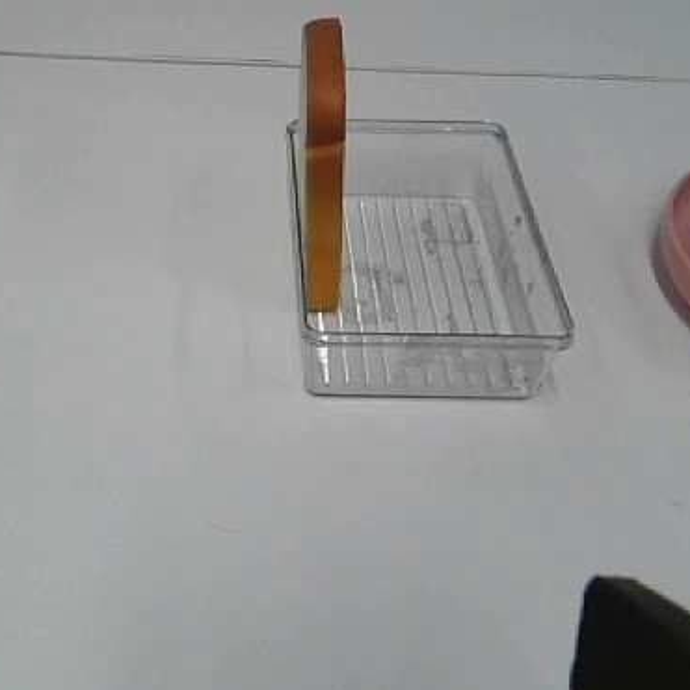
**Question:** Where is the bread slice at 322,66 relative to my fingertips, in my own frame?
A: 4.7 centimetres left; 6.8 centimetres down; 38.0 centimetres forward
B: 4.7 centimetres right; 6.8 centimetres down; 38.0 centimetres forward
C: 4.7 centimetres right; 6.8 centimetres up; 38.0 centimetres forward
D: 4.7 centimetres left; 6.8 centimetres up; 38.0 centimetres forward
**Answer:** C

